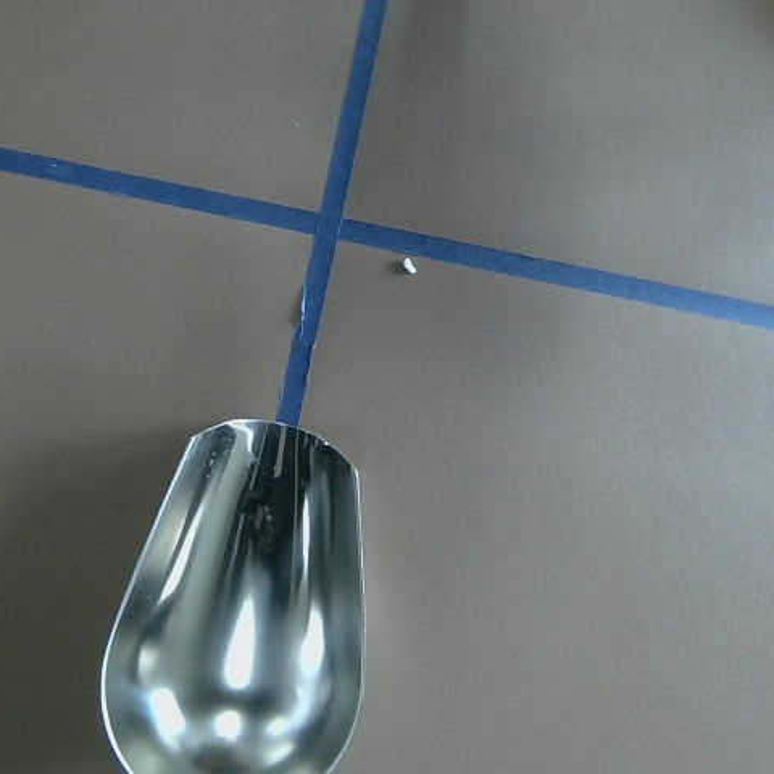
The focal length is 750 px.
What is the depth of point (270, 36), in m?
0.333
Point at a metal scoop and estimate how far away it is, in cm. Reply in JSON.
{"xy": [233, 668], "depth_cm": 29.4}
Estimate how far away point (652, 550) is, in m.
0.324
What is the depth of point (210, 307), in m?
0.326
